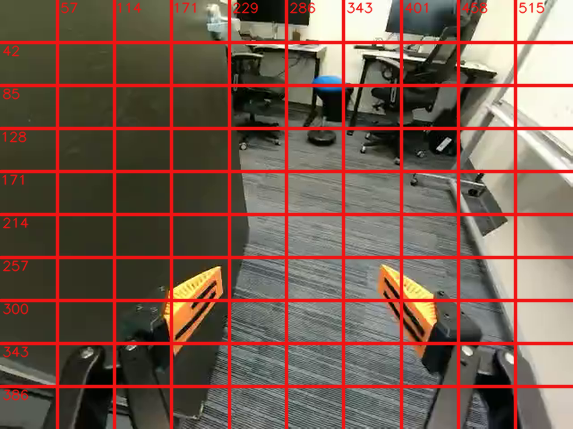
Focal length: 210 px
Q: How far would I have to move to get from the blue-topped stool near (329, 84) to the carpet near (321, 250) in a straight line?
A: 5 ft
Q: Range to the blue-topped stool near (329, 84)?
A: 6 ft
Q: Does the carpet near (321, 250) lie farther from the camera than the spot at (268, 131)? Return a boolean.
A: false
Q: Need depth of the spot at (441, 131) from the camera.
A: 8 ft
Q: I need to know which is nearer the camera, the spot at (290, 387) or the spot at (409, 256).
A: the spot at (290, 387)
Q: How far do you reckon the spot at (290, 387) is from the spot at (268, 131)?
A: 8 ft
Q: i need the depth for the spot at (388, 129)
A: 8 ft
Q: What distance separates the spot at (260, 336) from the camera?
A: 3 ft
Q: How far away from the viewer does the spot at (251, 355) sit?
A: 3 ft
